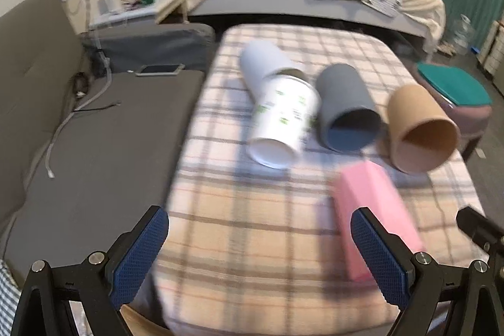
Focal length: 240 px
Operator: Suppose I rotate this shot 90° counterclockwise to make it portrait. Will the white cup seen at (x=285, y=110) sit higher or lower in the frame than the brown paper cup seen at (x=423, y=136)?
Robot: lower
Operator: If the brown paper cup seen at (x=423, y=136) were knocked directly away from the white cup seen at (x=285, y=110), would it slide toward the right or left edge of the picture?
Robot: right
